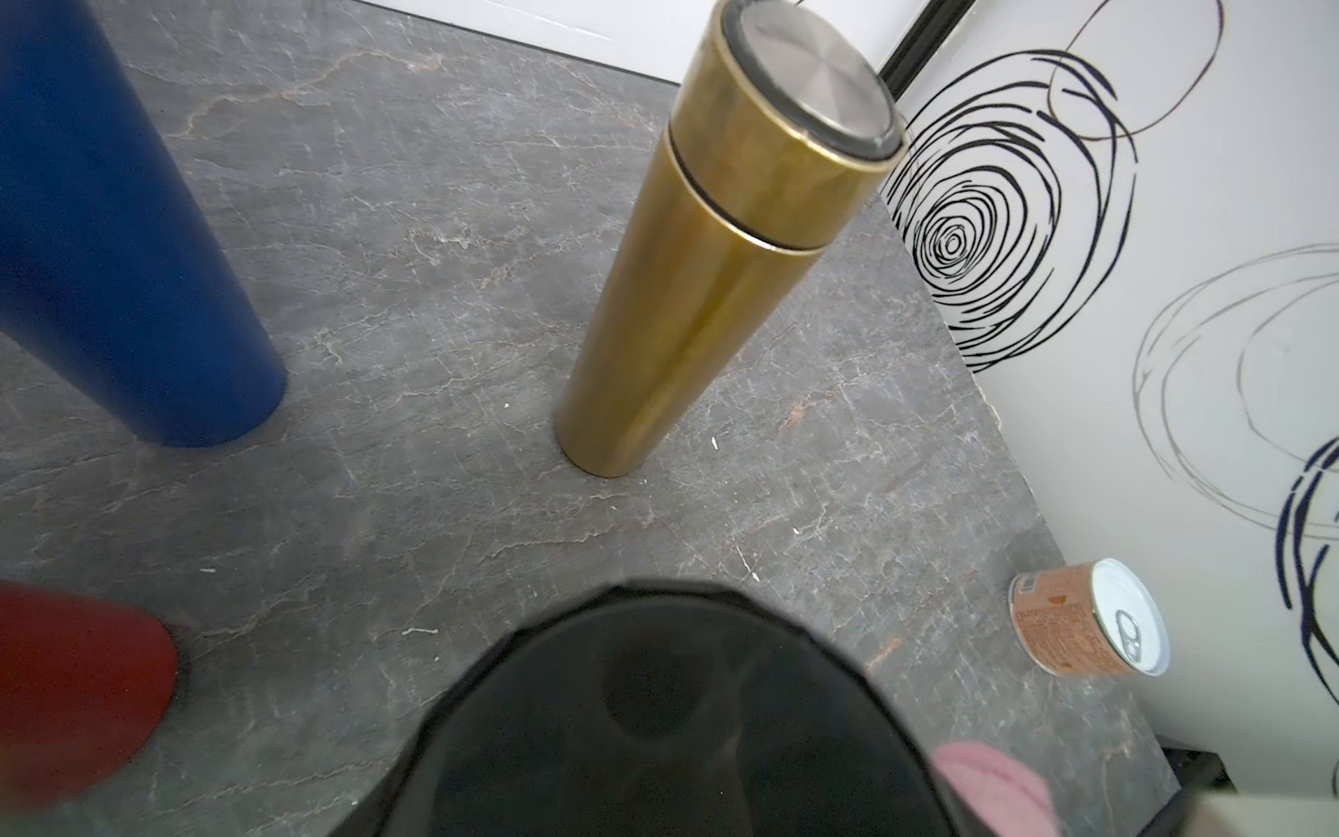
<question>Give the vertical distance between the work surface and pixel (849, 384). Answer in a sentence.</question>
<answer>It's 0.0 centimeters up.</answer>
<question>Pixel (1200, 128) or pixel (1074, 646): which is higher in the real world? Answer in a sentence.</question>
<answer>It's pixel (1200, 128).</answer>
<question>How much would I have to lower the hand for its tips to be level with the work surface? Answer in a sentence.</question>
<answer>The tips are 17.1 centimeters up.</answer>
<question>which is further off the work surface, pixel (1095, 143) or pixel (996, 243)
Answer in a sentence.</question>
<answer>Pixel (1095, 143) is higher.</answer>
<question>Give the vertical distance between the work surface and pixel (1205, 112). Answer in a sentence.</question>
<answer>Its height is 22.0 centimeters.</answer>
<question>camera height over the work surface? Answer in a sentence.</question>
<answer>The camera is at 27.1 centimeters.</answer>
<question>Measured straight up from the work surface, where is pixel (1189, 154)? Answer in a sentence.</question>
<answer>Its height is 20.0 centimeters.</answer>
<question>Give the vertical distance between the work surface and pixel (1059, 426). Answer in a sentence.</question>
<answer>It's 2.2 centimeters up.</answer>
